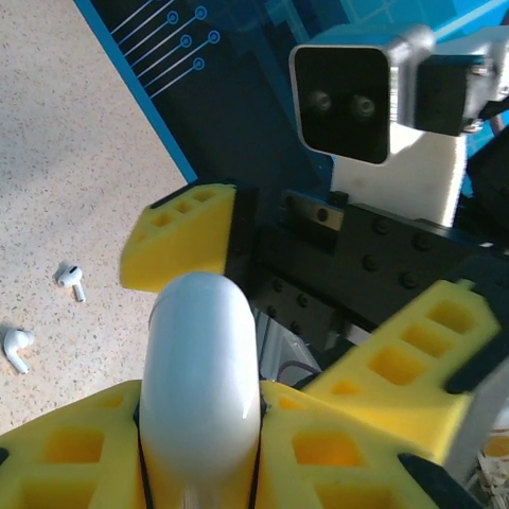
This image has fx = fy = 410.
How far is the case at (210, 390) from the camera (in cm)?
6.9
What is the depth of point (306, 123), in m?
0.163
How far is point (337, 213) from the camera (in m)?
0.178
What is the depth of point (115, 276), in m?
0.419
